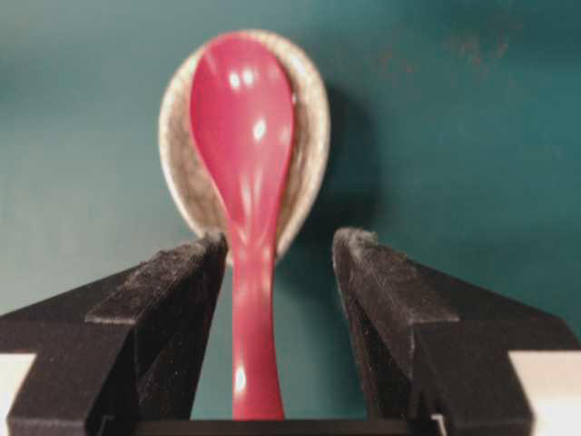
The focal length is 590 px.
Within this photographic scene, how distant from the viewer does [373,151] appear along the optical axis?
0.23 metres

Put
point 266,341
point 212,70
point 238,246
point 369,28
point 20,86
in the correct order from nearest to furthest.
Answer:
point 266,341
point 238,246
point 212,70
point 369,28
point 20,86

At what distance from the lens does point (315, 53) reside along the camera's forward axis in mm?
248

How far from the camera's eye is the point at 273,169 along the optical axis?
20.9cm

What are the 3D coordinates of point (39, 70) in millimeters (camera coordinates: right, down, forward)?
(-117, -74, 279)

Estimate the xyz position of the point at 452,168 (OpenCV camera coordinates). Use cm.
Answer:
(6.1, -2.1, 21.8)

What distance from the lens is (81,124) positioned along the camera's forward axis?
0.26m

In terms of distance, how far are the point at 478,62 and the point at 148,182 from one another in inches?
5.56

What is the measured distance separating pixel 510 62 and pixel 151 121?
5.86 inches

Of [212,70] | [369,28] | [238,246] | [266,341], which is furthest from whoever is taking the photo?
[369,28]

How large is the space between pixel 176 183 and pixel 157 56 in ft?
0.27

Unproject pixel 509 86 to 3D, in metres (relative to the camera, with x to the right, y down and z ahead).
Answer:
(0.085, -0.053, 0.224)

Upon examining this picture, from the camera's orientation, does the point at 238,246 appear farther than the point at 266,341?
Yes

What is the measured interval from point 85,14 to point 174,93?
9.8 cm

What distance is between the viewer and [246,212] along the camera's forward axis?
20.4cm

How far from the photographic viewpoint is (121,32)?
0.28 meters

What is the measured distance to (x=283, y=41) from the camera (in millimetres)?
217

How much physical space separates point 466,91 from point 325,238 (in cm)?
7.9

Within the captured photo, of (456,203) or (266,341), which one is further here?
(456,203)

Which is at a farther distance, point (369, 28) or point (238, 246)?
point (369, 28)

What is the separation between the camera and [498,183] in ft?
0.70

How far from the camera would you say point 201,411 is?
0.688 ft

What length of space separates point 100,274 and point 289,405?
9.3cm
